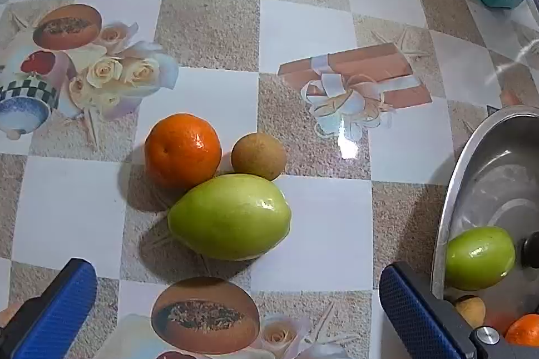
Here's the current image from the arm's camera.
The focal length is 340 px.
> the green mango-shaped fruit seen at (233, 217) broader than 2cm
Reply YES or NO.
YES
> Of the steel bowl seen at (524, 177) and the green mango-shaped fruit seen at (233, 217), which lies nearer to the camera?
the green mango-shaped fruit
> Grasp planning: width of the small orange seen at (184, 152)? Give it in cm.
roughly 3.6cm
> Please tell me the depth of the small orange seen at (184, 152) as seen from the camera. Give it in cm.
roughly 15.2cm
